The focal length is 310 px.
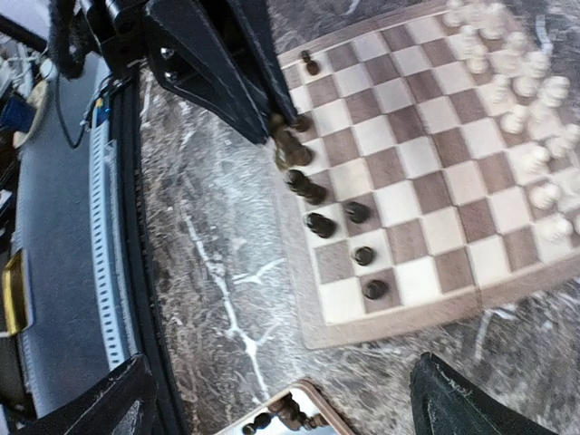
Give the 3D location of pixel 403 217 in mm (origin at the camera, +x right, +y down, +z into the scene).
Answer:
(93, -1, 225)

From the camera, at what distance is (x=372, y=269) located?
0.750 feet

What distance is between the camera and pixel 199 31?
109 millimetres

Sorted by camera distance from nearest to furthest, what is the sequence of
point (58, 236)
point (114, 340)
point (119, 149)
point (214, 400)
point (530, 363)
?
point (530, 363) < point (214, 400) < point (114, 340) < point (119, 149) < point (58, 236)

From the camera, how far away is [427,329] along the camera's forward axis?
0.738 ft

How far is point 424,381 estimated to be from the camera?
8.7 centimetres

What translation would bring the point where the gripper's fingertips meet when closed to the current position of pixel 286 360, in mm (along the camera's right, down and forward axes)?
(5, 80, 174)

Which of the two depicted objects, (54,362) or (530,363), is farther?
(54,362)

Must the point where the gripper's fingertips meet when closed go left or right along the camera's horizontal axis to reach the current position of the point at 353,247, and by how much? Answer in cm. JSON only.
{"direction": "right", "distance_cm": 5.6}

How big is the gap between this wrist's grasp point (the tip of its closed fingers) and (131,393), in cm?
4.9

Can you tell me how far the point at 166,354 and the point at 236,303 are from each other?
0.399 ft

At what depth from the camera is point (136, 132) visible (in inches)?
16.11

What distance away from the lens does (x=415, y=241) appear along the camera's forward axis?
218mm

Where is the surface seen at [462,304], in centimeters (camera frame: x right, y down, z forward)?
(13.3, 6.3, 19.6)

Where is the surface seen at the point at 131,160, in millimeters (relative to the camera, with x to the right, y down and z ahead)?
(-212, -81, 401)

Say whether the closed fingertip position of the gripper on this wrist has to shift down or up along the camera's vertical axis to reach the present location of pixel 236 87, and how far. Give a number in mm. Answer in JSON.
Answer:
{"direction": "up", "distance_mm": 107}

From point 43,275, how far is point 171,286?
1.174ft

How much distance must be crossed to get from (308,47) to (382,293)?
0.246m

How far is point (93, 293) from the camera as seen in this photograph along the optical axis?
389 mm

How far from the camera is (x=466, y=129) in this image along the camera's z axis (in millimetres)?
214

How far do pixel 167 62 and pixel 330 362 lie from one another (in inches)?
10.13

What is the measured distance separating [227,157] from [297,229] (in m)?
0.129

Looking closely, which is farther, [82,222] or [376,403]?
[82,222]

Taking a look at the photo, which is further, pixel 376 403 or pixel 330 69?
pixel 330 69

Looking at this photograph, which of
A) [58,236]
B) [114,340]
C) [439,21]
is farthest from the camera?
[58,236]

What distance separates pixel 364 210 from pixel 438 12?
0.720 ft

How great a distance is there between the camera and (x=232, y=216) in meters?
0.317
